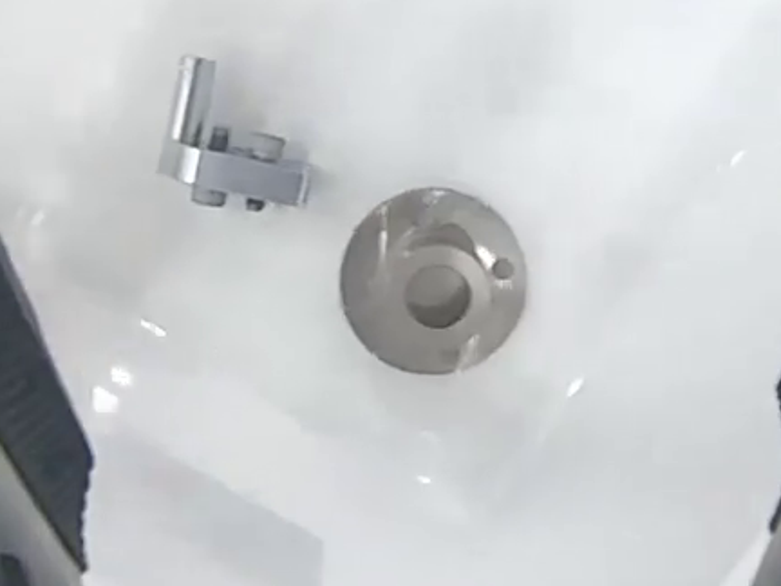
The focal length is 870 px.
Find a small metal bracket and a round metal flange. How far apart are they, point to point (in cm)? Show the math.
Small metal bracket: pixel (223, 165), depth ≈ 23.6 cm
Round metal flange: pixel (432, 272), depth ≈ 25.5 cm
Offset across the image ≈ 6.6 cm
Depth offset = 25.5 - 23.6 = 1.9 cm
Distance = √(offset across the image² + depth offset²) = √(6.6² + 1.9²) = 6.9 cm
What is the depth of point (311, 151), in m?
0.256
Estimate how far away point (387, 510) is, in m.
0.273
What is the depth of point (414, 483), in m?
0.272
